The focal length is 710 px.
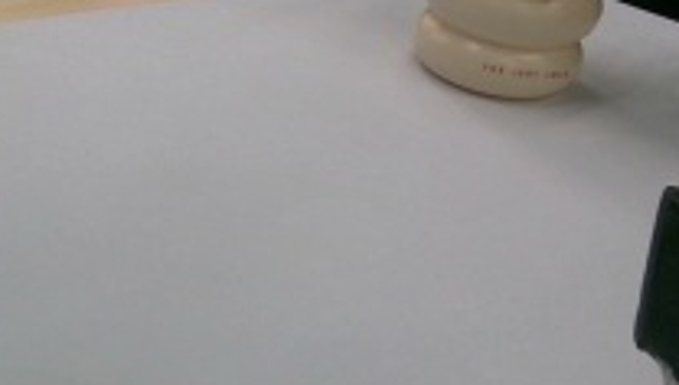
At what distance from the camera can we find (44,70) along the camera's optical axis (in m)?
0.374

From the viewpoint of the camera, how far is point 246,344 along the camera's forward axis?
0.776ft

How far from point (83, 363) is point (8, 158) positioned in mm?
128

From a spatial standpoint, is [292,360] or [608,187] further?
[608,187]

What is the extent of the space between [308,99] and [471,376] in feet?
0.652

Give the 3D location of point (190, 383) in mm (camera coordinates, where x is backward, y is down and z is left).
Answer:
(-218, 59, 47)

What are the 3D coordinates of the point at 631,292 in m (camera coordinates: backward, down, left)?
(-0.301, 0.039, -0.113)

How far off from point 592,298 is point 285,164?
140 mm

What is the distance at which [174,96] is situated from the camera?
0.373 meters

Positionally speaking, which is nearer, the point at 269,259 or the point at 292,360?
the point at 292,360

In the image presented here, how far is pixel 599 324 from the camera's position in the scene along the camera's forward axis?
0.280 metres

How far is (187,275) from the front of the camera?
0.846ft

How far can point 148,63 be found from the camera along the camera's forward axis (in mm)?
404

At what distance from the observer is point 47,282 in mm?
241

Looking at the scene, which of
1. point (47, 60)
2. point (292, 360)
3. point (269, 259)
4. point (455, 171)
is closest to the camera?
point (292, 360)

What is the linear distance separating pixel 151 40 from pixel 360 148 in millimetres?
163

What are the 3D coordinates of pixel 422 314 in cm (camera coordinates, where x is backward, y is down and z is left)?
(-26.5, 4.4, -2.9)

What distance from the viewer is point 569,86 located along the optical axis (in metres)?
0.475

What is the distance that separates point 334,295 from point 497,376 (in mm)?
61

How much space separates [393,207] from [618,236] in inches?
3.92

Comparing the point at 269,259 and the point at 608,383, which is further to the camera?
the point at 269,259

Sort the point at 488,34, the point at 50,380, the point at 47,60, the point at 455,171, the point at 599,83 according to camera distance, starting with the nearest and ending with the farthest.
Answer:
the point at 50,380 → the point at 455,171 → the point at 47,60 → the point at 488,34 → the point at 599,83

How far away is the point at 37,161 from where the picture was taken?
300 millimetres
